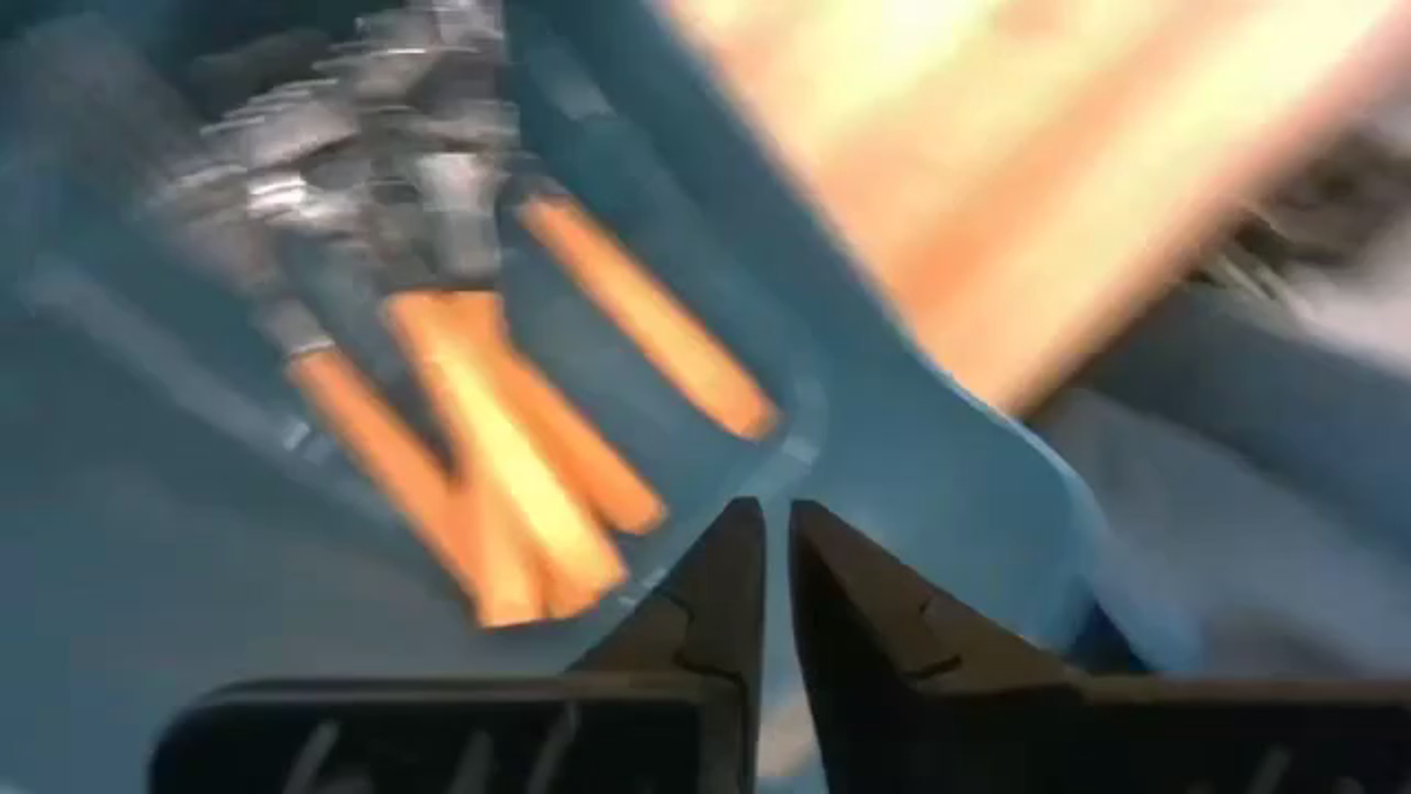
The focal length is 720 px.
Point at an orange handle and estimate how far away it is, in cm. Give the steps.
Pixel: (684, 351)
Edge pixels: (531, 198), (764, 431)
Size in pixels = sqrt((764 - 531)^2 + (431 - 198)^2) = 330 px
Physical size: about 11.7 cm
Distance from the camera = focal length * physical size / size in pixels = 720 * 11.7 / 330 = 25.5 cm
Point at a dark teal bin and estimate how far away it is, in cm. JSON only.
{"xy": [212, 563], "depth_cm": 23.9}
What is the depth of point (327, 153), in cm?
19.7
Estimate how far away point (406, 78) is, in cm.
19.6
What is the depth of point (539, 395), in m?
0.234
